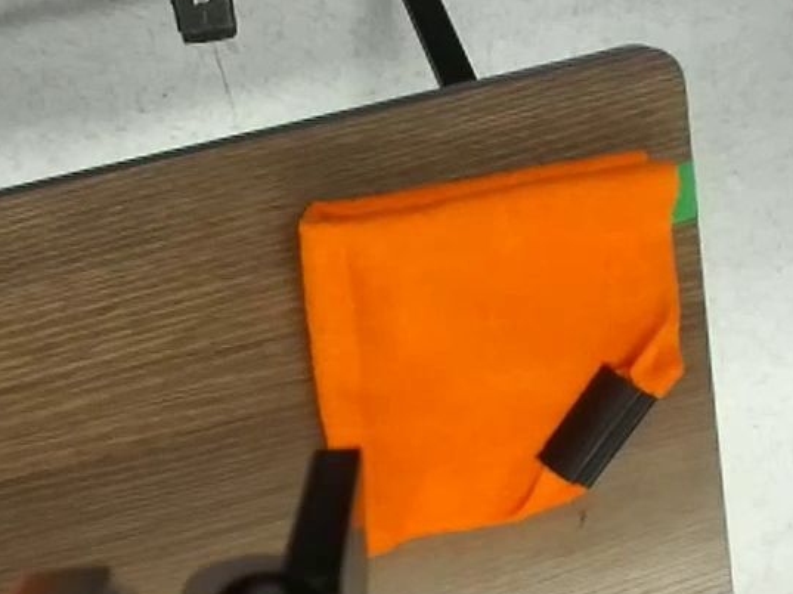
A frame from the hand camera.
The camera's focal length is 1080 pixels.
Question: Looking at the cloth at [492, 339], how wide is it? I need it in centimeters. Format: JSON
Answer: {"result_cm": 15.5}

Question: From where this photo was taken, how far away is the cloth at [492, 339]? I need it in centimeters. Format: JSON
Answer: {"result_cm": 44.5}

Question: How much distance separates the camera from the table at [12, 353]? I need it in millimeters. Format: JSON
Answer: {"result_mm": 408}

